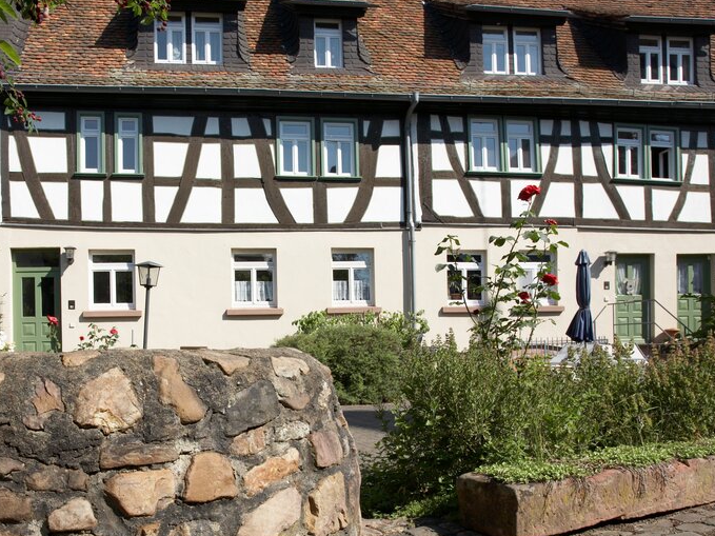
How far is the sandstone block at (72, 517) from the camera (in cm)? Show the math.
Edges: (47, 520), (96, 520)
Real size ≈ 15.4 cm
Size in the image = 96 - 47 = 49 px
Focal length ≈ 770 px
Distance = focal length · real size / size in the image = 770 · 15.4 / 49 = 242.0 cm
